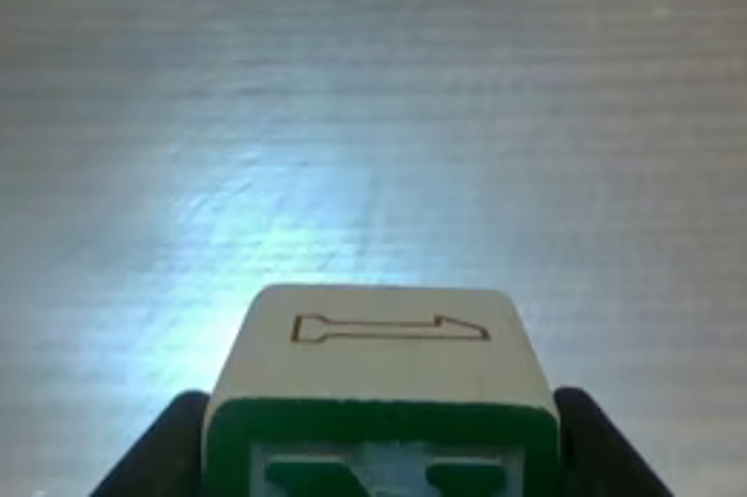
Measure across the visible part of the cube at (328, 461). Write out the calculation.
Actual size ~ 2.8 cm
Edge pixels: (205, 461), (555, 461)
Size in the image = 555 - 205 = 350 px
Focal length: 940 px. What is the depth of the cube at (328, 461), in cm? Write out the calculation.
Distance from the camera = focal length * actual size / size in the image = 940 * 2.8 / 350 = 7.5 cm
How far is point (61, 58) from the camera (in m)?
0.178
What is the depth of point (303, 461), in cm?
7.5
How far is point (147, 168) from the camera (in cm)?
18.5
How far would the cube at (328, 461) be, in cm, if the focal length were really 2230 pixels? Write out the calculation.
Distance from the camera = focal length * actual size / size in the image = 2230 * 2.8 / 350 = 17.8 cm
